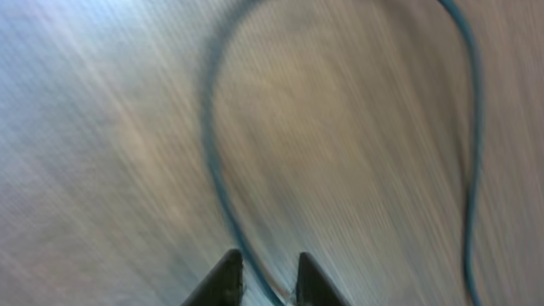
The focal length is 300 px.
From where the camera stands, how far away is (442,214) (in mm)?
180

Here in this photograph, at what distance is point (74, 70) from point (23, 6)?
2.5 centimetres

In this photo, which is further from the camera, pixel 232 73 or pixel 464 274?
pixel 464 274

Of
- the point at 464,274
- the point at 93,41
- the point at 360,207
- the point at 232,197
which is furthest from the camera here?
the point at 464,274

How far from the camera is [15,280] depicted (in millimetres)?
120

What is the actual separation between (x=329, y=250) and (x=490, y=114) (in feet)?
0.412

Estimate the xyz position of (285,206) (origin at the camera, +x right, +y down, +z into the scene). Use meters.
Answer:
(0.007, 0.026, 0.149)

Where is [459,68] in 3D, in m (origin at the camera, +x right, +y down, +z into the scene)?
(0.102, -0.046, 0.164)

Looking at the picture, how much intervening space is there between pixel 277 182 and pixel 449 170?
0.348 feet

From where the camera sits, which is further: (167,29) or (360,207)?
(360,207)

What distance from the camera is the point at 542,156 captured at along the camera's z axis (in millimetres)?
197

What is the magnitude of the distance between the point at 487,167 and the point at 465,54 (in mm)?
72

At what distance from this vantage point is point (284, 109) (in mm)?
139

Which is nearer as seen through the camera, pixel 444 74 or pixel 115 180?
pixel 115 180

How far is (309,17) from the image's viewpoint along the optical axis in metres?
0.135

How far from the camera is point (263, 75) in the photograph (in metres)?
0.134

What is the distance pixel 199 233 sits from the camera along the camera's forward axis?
0.454 feet

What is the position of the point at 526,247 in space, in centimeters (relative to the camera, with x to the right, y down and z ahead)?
(18.2, 6.7, 21.0)

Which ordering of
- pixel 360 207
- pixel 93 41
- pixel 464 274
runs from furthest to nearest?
pixel 464 274 → pixel 360 207 → pixel 93 41

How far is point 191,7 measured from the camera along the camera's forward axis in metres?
0.120

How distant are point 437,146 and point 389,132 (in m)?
0.035

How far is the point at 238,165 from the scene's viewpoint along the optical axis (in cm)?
13.8

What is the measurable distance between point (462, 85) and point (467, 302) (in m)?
0.148
